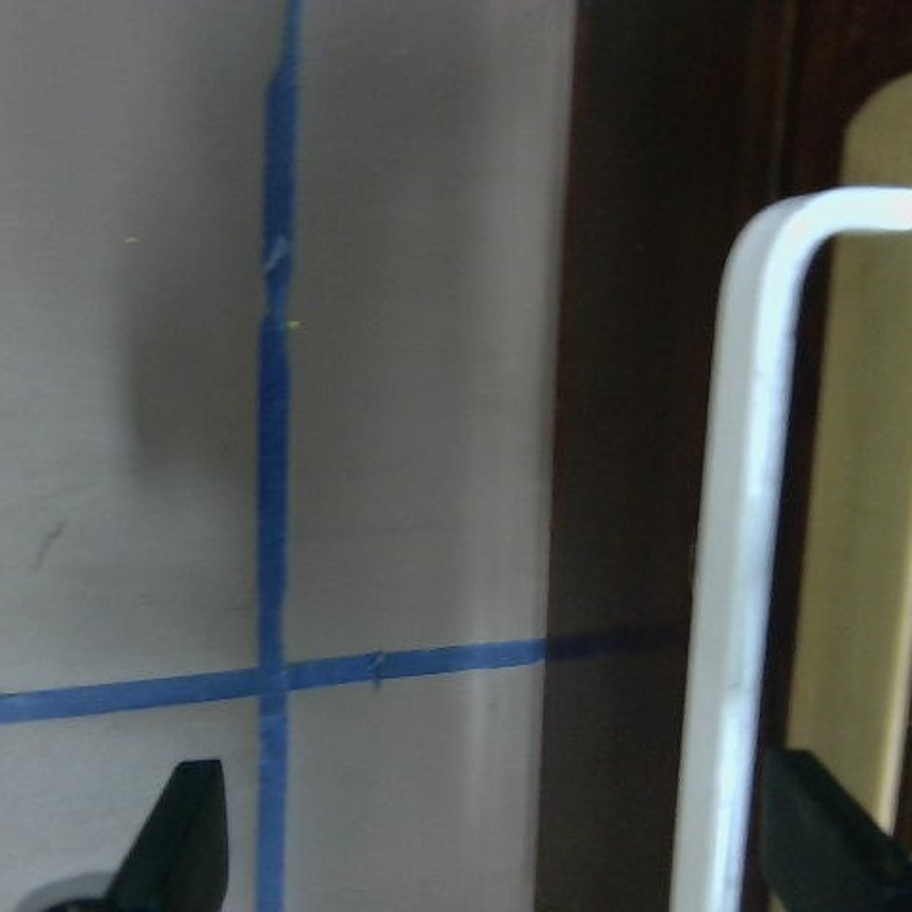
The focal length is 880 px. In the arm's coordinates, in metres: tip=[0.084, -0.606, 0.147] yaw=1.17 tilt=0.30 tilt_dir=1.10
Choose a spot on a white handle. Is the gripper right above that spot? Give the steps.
White handle: at (779, 242)
Where the gripper would land: (329, 571)
Offset right in the image: about 0.053 m
Offset up in the image: about 0.094 m
Image right, in the arm's axes = (cos(yaw), sin(yaw)) = (cos(1.17), sin(1.17)) = (0.390, 0.921)
Image up, in the arm's axes = (-sin(yaw), cos(yaw)) = (-0.921, 0.390)
Move = offset right * image right + offset up * image up = 0.053 * (0.390, 0.921) + 0.094 * (-0.921, 0.390) = (-0.066, 0.085) m
New position = tip + move = (0.084, -0.606) + (-0.066, 0.085) = (0.018, -0.521) m
Distance to move = sqrt((-0.066)^2 + 0.085^2) = 0.108 m
Lined up (within 0.02 m)? 0.108 >= 0.02, so no
